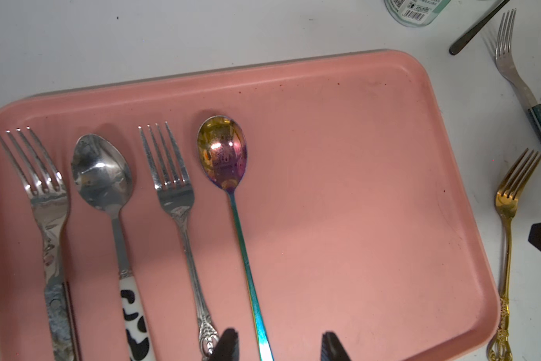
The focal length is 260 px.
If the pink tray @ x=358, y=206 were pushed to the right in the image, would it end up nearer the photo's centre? no
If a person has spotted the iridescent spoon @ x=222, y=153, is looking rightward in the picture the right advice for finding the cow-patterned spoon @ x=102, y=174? no
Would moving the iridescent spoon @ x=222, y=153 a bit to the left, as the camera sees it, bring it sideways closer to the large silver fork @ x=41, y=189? yes
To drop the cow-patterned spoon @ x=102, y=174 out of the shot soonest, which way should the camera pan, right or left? right
